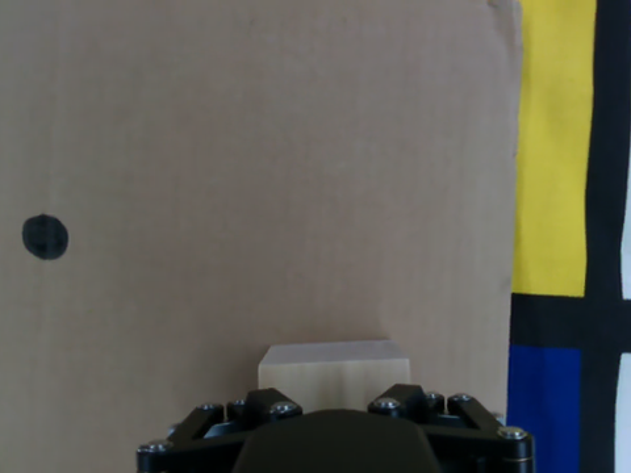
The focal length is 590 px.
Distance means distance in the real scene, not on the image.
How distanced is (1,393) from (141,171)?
4.90 inches

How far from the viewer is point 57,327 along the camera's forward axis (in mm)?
290

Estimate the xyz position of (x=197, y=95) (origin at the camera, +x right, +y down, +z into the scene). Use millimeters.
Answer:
(-58, -70, 298)

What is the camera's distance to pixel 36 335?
290 mm

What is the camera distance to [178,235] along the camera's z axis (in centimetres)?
29.4

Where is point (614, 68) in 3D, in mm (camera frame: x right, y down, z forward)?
(156, -87, 306)

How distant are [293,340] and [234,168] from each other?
0.295 feet

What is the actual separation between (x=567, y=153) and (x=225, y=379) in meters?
0.208

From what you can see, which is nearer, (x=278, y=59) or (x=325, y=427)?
(x=325, y=427)

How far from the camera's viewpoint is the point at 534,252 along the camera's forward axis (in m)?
0.301

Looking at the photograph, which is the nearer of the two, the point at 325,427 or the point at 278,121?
the point at 325,427

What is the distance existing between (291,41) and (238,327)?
0.145 metres

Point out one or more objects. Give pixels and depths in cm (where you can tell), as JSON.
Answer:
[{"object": "cardboard sheet", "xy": [243, 172], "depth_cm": 29.6}, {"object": "block", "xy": [334, 367]}]

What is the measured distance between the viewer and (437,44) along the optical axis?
0.301 m

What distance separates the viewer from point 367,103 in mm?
299

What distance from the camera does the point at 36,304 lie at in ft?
0.954

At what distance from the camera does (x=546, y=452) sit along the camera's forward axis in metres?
0.298
